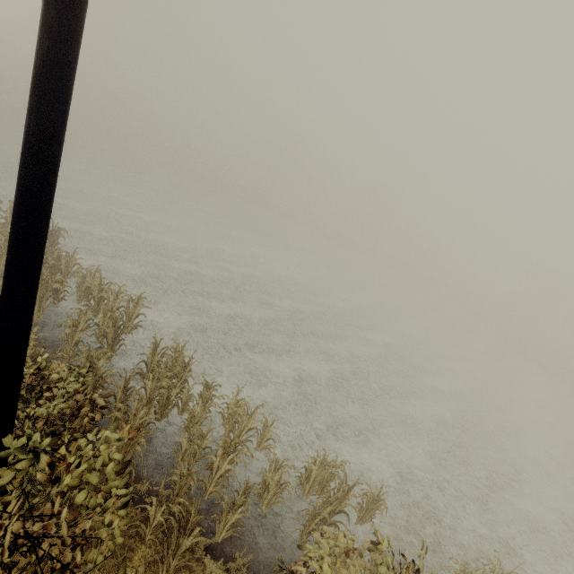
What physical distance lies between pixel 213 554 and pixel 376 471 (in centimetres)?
602

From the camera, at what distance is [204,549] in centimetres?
594

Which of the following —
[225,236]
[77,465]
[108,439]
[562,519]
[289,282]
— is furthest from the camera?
[225,236]

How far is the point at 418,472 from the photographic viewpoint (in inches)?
414

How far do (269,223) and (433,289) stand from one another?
34121mm

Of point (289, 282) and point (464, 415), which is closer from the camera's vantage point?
point (464, 415)

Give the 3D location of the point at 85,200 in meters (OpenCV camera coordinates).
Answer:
(-16.41, -7.05, 23.39)

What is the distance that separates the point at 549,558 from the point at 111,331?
621 inches

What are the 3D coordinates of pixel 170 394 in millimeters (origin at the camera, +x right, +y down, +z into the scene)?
(-3203, 2955, 7914)

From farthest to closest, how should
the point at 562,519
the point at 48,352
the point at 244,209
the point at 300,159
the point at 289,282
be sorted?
the point at 300,159, the point at 244,209, the point at 289,282, the point at 562,519, the point at 48,352

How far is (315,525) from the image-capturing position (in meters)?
6.63

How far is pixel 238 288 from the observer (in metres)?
19.2

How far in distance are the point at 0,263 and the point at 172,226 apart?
17.7 meters

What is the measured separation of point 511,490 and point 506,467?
1447 mm

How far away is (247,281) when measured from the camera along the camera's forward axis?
21.0 metres

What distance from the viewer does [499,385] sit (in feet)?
73.4

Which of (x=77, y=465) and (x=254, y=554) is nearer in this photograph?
(x=77, y=465)

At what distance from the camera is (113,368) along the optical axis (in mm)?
9297

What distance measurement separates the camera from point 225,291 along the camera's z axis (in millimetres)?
18000

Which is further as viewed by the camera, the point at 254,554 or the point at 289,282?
the point at 289,282
